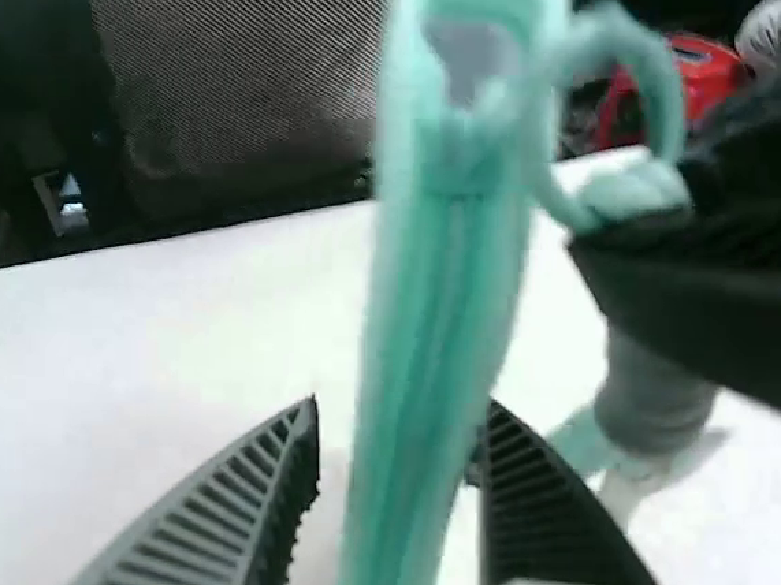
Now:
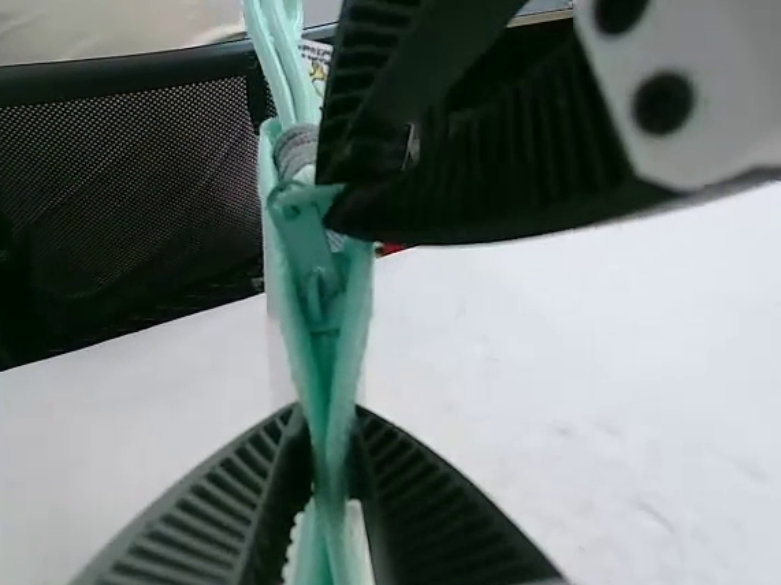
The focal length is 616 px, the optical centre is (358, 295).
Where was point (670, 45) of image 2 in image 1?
out of view
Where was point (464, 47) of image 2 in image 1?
moved
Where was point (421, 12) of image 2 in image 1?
moved
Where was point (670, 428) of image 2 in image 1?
out of view
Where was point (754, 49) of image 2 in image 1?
out of view
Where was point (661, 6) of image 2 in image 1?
out of view
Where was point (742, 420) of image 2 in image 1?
out of view
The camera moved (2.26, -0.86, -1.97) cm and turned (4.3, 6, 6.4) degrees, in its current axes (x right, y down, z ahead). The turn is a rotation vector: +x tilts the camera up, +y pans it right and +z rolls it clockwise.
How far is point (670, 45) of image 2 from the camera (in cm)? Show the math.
In image 1: out of view, so can't triangulate
Estimated depth ~ 7.0 cm
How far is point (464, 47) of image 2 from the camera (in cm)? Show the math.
In image 1: it moved, so can't triangulate
Estimated depth ~ 12.1 cm
